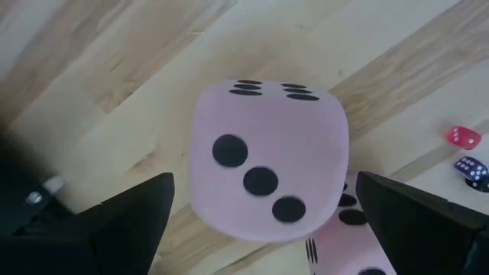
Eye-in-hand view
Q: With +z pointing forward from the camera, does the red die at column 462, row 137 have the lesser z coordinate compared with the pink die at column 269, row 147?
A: no
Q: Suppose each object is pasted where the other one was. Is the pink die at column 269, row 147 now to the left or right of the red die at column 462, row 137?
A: right
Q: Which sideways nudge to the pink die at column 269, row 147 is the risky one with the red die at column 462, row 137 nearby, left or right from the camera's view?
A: right
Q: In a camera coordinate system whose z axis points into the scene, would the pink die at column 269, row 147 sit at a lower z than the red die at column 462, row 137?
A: yes
